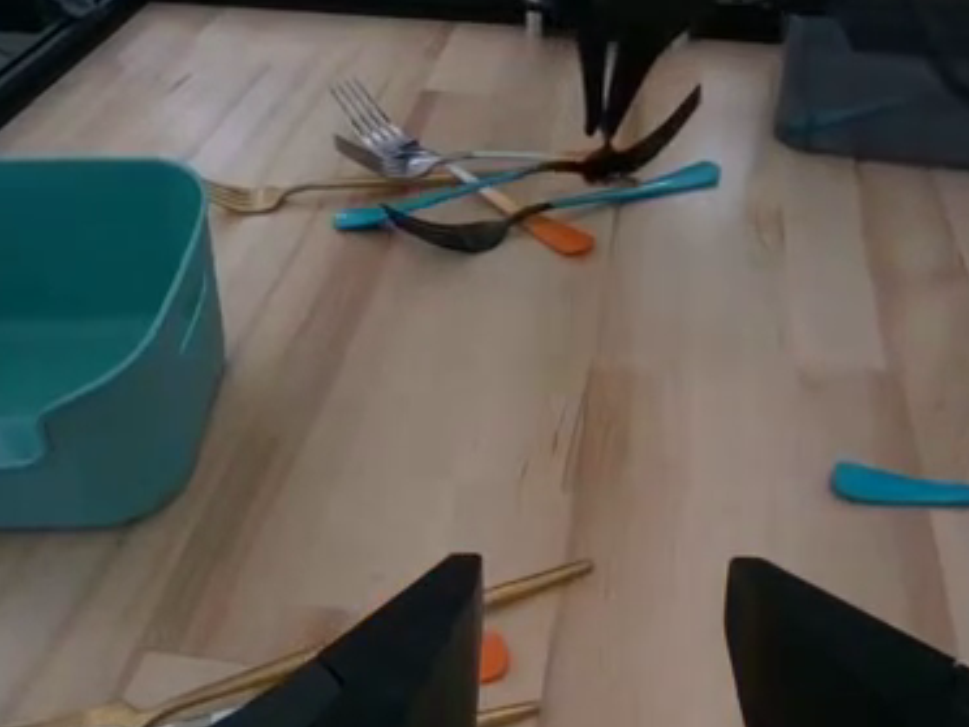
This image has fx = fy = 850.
Pushing the gold fork at [240, 199] to the gold utensil at [121, 717] moves it, in depth from the camera, closer
Horizontally, the gold utensil at [121, 717] falls on this side of the gripper in the photo: left
Vertical direction of the gold utensil at [121, 717] from the gold fork at [240, 199] in the frame: down
Decreasing the gripper's distance from the gold fork at [240, 199] requires a lateral move to the left.
